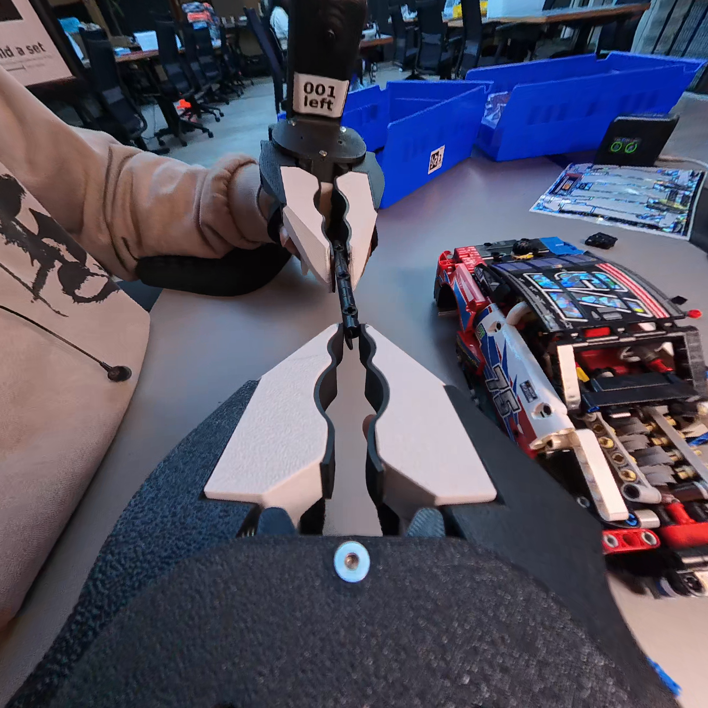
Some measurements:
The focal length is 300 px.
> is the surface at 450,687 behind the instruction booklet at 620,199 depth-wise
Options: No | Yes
No
